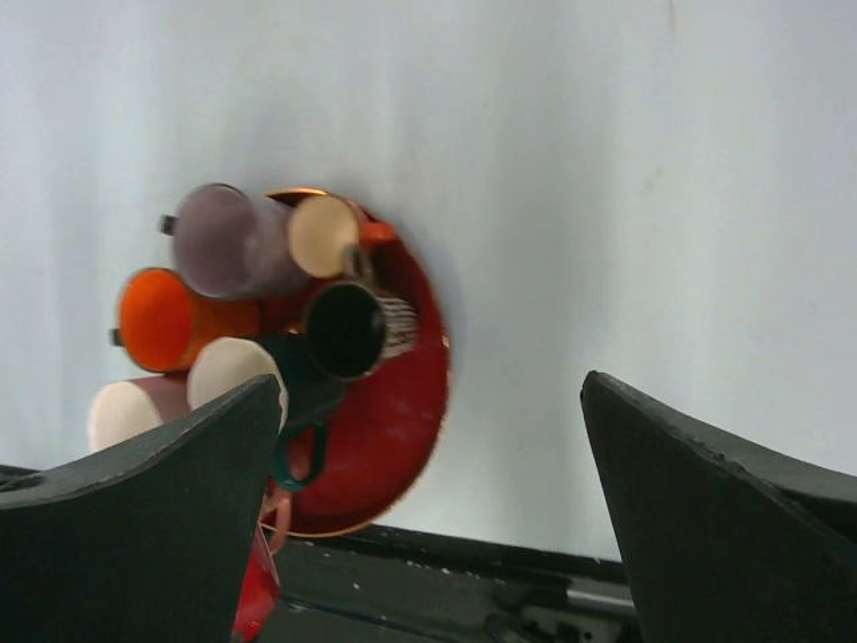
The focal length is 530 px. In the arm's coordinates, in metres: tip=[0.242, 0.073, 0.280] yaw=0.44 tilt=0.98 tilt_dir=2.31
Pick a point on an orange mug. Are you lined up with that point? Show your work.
Orange mug: at (168, 322)
Where the gripper would land if lowered vertically: (574, 357)
Error right in the picture ≈ -0.332 m
Error up in the picture ≈ 0.029 m
Picture right, in the arm's axes = (cos(yaw), sin(yaw)) = (cos(0.44), sin(0.44)) = (0.905, 0.426)
Picture up, in the arm's axes = (-sin(yaw), cos(yaw)) = (-0.426, 0.905)
Move = error right × picture right + error up × picture up = -0.332 × (0.905, 0.426) + 0.029 × (-0.426, 0.905) = (-0.313, -0.115) m
New position = tip + move = (0.242, 0.073) + (-0.313, -0.115) = (-0.071, -0.042) m
Distance to move = √((-0.313)² + (-0.115)²) = 0.333 m
Lined up (within 0.02 m)? 0.333 ≥ 0.02, so no
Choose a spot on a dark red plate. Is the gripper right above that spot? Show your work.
Dark red plate: at (384, 427)
Where the gripper would land if lowered vertically: (574, 357)
Error right in the picture ≈ -0.158 m
Error up in the picture ≈ -0.061 m
Picture right, in the arm's axes = (cos(yaw), sin(yaw)) = (cos(0.44), sin(0.44)) = (0.905, 0.426)
Picture up, in the arm's axes = (-sin(yaw), cos(yaw)) = (-0.426, 0.905)
Move = error right × picture right + error up × picture up = -0.158 × (0.905, 0.426) + (-0.061) × (-0.426, 0.905) = (-0.117, -0.123) m
New position = tip + move = (0.242, 0.073) + (-0.117, -0.123) = (0.125, -0.050) m
Distance to move = √((-0.117)² + (-0.123)²) = 0.170 m
Lined up (within 0.02 m)? 0.170 ≥ 0.02, so no
